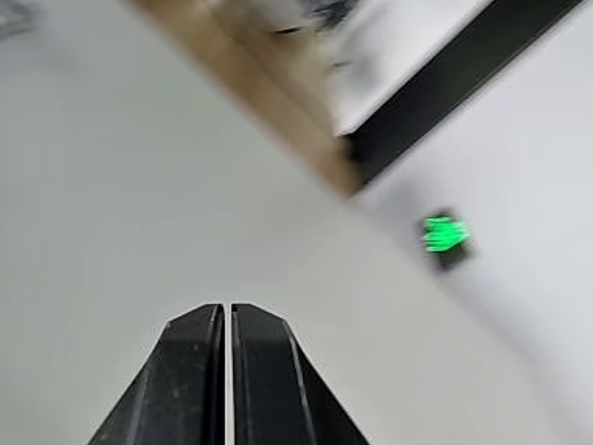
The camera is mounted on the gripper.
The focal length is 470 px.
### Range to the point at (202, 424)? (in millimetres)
59 mm.

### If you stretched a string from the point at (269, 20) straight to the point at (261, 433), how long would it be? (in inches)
35.8 in.

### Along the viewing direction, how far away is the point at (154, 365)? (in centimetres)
6.8 cm.

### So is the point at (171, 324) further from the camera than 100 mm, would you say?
No.

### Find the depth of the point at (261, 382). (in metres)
0.065 m.

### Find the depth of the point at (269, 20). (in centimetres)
88.5 cm.

